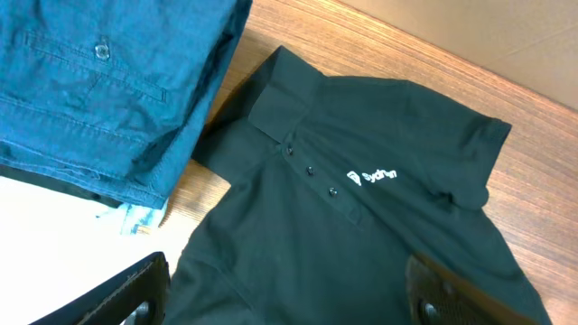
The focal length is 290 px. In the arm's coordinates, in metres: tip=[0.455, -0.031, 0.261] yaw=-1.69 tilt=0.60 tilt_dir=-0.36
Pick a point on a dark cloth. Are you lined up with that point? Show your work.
Dark cloth: pixel (305, 240)
Spot straight below the gripper: (253, 216)
Error right in the picture ~ 0.066 m
Error up in the picture ~ -0.030 m
Picture right, in the arm's axes = (cos(yaw), sin(yaw)) = (cos(-1.69), sin(-1.69)) = (-0.119, -0.993)
Picture up, in the arm's axes = (-sin(yaw), cos(yaw)) = (0.993, -0.119)
Move = error right * picture right + error up * picture up = 0.066 * (-0.119, -0.993) + (-0.030) * (0.993, -0.119) = (-0.038, -0.062) m
Goal = tip + move = (0.455, -0.031) + (-0.038, -0.062) = (0.417, -0.093) m
Length of the move = sqrt((-0.038)**2 + (-0.062)**2) = 0.073 m
Lined up (within 0.02 m)? 0.073 >= 0.02, so no
